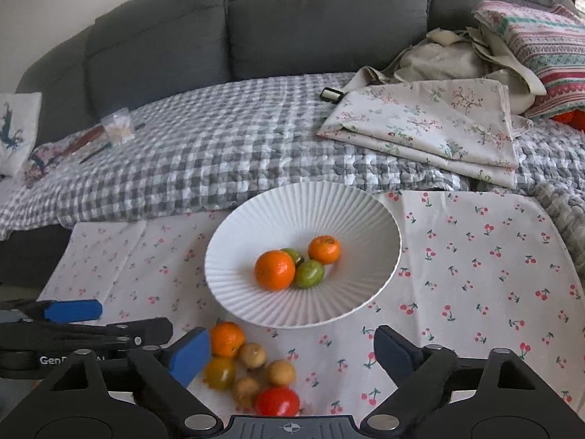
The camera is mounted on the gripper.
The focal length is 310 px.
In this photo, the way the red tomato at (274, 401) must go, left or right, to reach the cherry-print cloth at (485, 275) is right.
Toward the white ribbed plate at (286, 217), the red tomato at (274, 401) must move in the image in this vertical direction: up.
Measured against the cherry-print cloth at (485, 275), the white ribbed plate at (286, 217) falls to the left in the image.
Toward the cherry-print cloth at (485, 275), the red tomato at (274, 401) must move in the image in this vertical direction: up.
